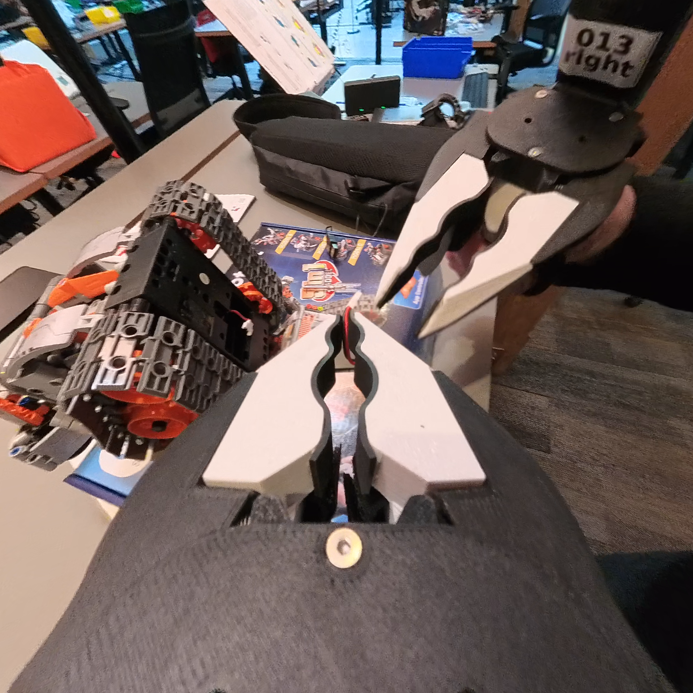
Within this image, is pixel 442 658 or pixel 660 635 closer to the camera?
pixel 442 658

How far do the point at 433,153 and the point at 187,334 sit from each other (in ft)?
1.21

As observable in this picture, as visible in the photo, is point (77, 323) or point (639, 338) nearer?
point (77, 323)

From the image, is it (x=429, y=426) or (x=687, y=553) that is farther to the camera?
(x=687, y=553)

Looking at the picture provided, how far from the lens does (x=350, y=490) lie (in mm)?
185

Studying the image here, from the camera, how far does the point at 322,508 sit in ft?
0.59

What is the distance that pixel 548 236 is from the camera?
143 mm

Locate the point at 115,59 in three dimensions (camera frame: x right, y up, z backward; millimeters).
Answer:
(-3901, 4845, -4906)

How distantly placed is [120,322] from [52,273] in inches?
18.89

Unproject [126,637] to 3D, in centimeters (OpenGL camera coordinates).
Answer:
(-3.0, -4.0, -4.0)

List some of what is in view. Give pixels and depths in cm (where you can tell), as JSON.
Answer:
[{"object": "tracked toy vehicle", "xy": [169, 318]}, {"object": "blue kit box", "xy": [330, 262], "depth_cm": 32.0}, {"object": "long black bag", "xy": [337, 157], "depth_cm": 40.3}, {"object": "white plug", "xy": [355, 300]}, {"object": "wooden post", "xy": [517, 330], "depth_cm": 107.0}]

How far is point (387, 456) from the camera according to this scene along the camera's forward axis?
6.8 cm

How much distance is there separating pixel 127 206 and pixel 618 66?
0.67 metres

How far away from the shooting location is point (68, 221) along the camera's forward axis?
51.6cm

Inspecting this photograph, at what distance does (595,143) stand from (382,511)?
23.0 centimetres

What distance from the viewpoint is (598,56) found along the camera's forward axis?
0.14 metres

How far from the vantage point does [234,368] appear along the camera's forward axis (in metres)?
0.17

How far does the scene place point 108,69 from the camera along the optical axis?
476.6 cm
